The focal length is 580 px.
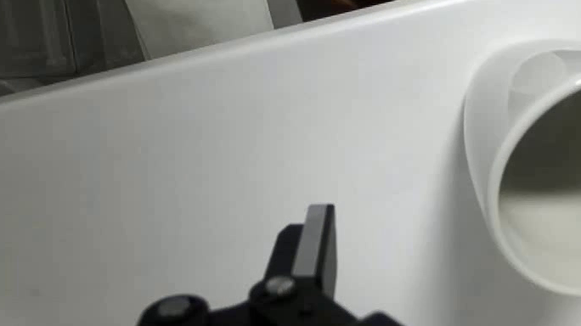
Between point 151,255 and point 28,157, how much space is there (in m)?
0.069

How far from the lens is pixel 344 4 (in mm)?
426

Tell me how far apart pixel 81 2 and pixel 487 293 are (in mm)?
327

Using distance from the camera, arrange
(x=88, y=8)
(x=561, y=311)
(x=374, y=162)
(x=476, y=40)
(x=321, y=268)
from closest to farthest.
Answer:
(x=321, y=268)
(x=476, y=40)
(x=374, y=162)
(x=561, y=311)
(x=88, y=8)

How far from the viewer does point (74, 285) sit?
0.301 meters

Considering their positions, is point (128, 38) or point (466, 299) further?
point (128, 38)

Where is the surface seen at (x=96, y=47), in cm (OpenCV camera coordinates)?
(-13.8, -8.4, 44.7)

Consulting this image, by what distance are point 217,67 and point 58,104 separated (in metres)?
0.071

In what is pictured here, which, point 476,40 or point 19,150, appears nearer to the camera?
point 476,40

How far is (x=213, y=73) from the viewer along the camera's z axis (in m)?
0.254

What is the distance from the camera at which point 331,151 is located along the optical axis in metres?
0.261

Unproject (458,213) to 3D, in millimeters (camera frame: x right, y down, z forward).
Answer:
(79, 24, 266)

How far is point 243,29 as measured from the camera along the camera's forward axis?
1.395 feet

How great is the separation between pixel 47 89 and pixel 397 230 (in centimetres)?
16.8

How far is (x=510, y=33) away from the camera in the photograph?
23.4 cm

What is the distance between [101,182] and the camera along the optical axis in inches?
10.98

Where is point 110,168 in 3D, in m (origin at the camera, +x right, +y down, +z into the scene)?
(-0.079, 0.002, 0.275)

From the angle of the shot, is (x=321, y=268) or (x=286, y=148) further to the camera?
(x=286, y=148)

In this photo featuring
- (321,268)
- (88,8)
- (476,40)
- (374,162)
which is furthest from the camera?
(88,8)

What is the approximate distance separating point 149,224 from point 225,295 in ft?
0.165

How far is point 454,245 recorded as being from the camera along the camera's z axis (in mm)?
273

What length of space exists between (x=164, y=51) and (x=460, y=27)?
258mm

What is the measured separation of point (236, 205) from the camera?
0.276 metres
